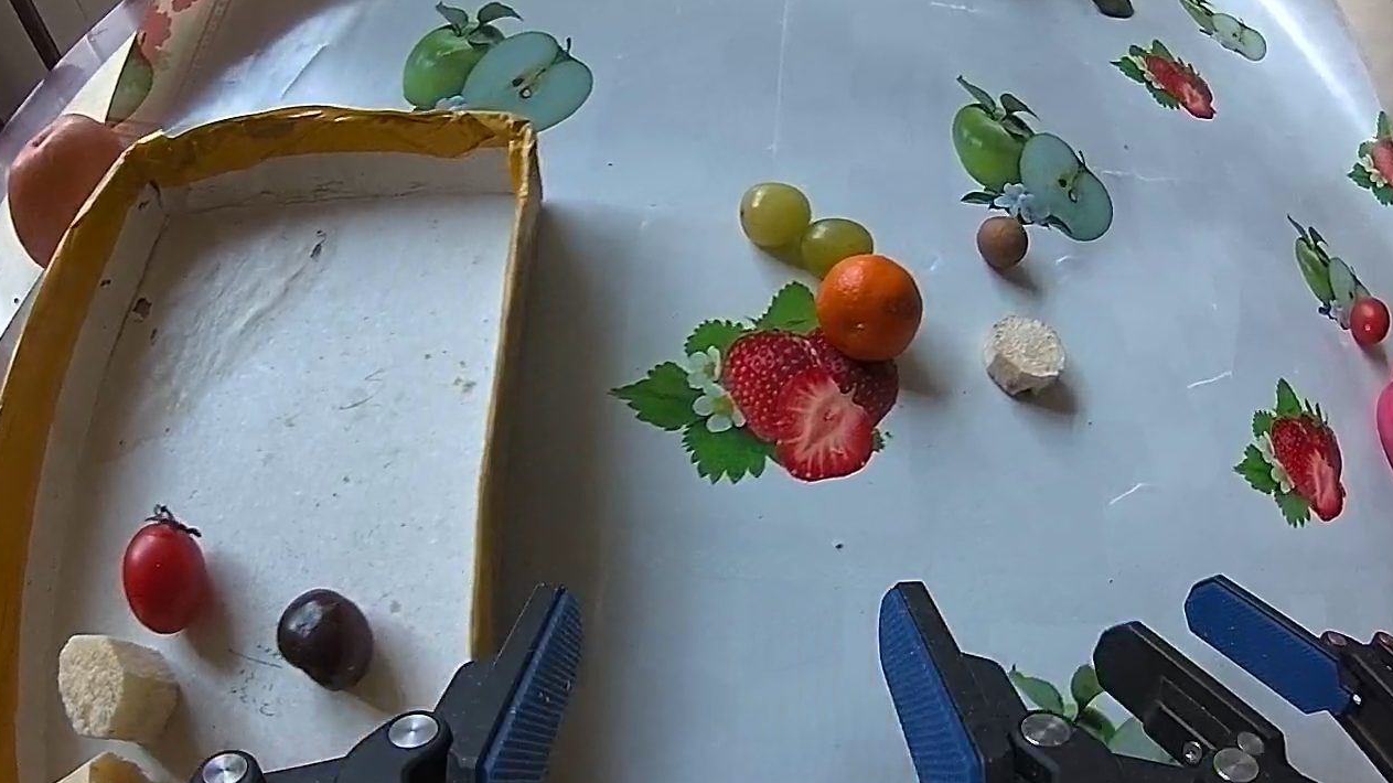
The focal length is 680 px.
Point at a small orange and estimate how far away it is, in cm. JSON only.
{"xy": [869, 307], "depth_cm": 21.0}
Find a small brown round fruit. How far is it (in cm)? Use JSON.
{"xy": [1000, 244], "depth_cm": 25.0}
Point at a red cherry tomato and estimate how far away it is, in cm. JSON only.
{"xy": [164, 578], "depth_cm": 14.4}
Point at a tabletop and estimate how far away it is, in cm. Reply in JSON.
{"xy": [762, 64], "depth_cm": 27.6}
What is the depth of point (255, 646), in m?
0.16
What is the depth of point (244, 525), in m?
0.18
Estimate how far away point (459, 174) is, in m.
0.23
